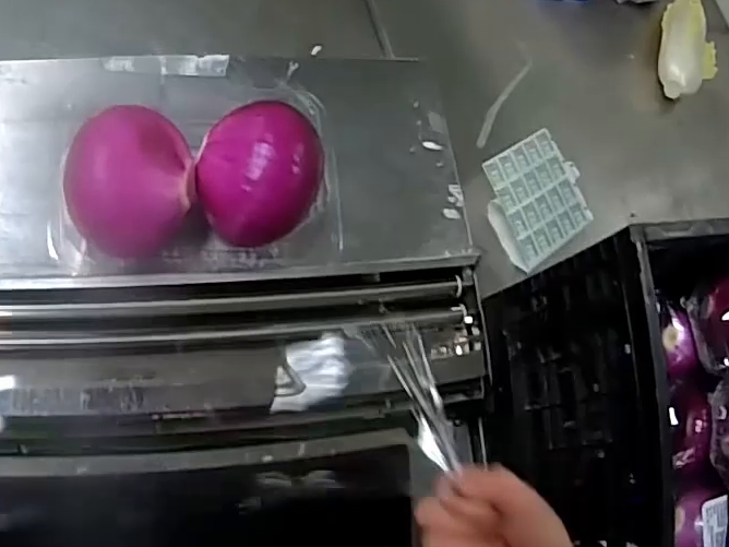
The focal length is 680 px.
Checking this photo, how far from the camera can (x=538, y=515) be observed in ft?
1.252

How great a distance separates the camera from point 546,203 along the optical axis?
72.9 cm

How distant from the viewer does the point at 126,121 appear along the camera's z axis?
0.378m

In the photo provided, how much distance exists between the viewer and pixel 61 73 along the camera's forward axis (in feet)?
1.453

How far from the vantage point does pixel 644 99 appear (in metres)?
0.992

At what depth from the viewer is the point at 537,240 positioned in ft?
2.368

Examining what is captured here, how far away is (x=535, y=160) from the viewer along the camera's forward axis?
731 millimetres

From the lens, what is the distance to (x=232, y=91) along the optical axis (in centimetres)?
50.0

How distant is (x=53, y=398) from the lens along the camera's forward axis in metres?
0.390
